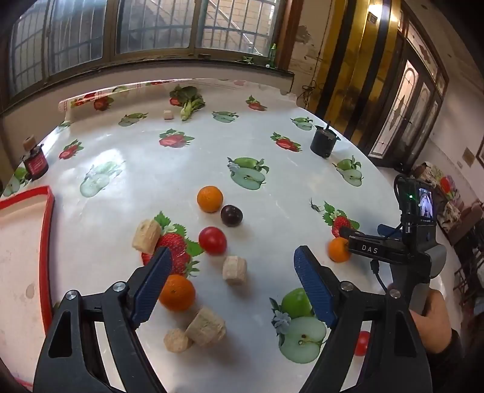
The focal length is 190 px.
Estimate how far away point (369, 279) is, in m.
0.200
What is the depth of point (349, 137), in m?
1.282
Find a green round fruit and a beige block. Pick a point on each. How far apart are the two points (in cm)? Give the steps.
Green round fruit: pixel (296, 304), depth ≈ 17.4 cm
Beige block: pixel (234, 271), depth ≈ 17.4 cm
Offset in the image plane ≈ 8.4 cm
Depth offset = 17.4 − 17.4 = 0.0 cm
Distance = √(offset in the image plane² + depth offset²) = √(8.4² + 0.0²) = 8.4 cm
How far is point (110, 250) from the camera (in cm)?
18.4
